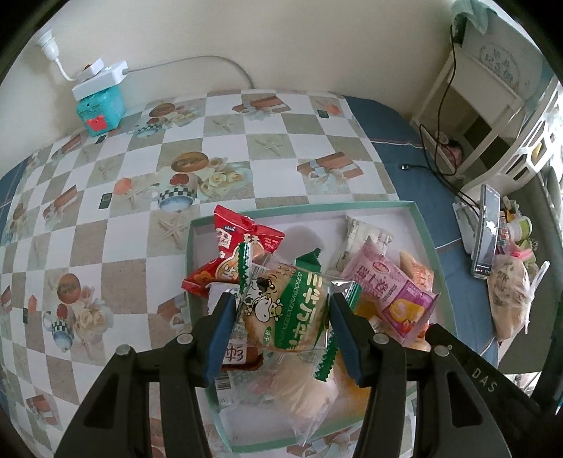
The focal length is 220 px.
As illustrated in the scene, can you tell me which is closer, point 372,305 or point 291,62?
point 372,305

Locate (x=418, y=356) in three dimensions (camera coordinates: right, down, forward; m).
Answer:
(0.054, 0.045, 0.064)

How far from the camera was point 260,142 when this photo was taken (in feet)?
0.965

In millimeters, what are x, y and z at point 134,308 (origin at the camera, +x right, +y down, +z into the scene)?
(-153, 70, 181)

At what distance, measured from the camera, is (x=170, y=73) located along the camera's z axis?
274 millimetres

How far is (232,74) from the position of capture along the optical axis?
12.62 inches

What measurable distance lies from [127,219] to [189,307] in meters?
0.147

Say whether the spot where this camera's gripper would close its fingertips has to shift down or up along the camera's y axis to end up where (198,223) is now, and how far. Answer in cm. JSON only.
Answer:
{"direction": "up", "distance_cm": 5.3}

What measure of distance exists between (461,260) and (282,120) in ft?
1.286

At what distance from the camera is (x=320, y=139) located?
0.315 metres

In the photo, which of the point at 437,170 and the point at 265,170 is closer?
the point at 265,170

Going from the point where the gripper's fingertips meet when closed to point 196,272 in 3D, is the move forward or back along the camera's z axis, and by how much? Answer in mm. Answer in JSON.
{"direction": "forward", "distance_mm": 38}

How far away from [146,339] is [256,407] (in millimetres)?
128

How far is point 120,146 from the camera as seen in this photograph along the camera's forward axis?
0.856ft

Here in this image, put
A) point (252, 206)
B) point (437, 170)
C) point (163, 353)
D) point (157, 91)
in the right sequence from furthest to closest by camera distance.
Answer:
point (437, 170) > point (157, 91) > point (252, 206) > point (163, 353)

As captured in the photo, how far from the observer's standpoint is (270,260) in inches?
5.08

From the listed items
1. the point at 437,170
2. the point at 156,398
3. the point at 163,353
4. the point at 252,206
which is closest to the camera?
the point at 163,353

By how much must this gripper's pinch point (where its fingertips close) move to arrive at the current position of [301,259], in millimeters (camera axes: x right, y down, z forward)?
(18, -19, 51)

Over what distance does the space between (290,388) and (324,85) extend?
524 mm

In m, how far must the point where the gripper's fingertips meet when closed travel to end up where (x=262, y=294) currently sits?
0.019

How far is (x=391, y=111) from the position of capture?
0.424 m

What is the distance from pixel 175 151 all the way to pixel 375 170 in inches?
12.06

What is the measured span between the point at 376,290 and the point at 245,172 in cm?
20.7

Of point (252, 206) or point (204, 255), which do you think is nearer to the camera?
point (204, 255)

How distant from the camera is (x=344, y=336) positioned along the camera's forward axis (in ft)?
0.289

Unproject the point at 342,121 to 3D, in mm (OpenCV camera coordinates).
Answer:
(117, -229, 352)

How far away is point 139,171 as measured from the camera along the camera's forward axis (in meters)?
0.246
